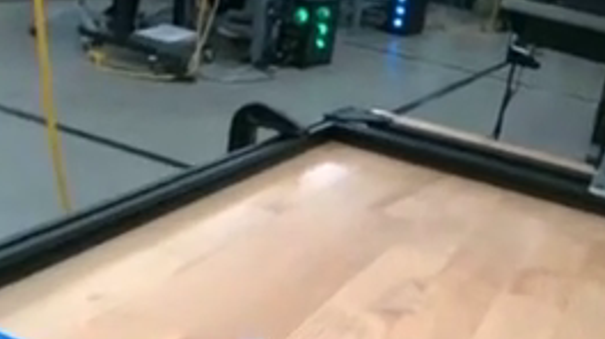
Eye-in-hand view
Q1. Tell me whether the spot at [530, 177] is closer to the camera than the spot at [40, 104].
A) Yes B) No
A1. A

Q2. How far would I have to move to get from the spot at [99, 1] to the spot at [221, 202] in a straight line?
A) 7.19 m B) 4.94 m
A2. B

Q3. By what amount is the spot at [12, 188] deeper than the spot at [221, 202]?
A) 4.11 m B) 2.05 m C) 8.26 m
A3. B

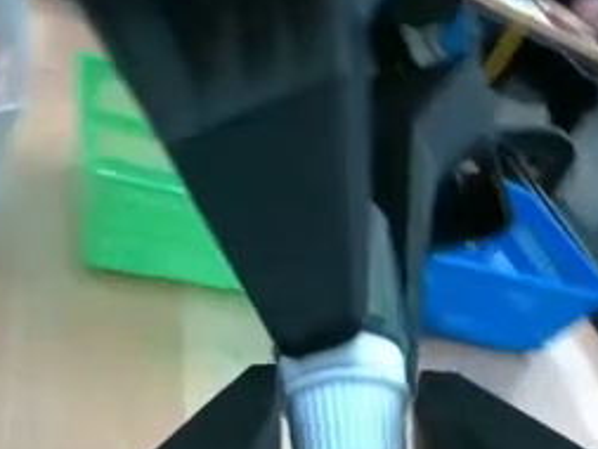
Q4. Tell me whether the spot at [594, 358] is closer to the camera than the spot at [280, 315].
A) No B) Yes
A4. A

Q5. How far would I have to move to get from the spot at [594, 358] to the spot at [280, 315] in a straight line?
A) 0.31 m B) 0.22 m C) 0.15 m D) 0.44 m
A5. D

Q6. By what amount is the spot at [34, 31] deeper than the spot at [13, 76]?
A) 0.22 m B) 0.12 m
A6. A

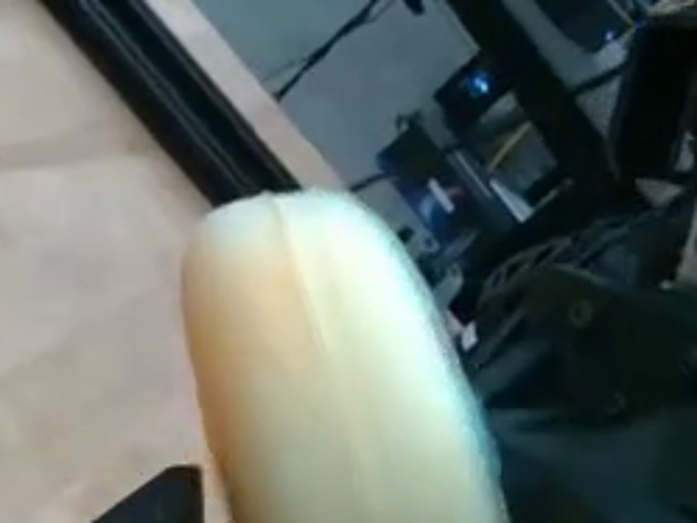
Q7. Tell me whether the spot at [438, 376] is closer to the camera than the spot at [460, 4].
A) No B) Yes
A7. B

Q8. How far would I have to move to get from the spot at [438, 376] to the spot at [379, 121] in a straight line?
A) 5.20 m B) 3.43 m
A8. B

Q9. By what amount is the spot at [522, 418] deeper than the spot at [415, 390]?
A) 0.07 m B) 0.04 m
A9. A

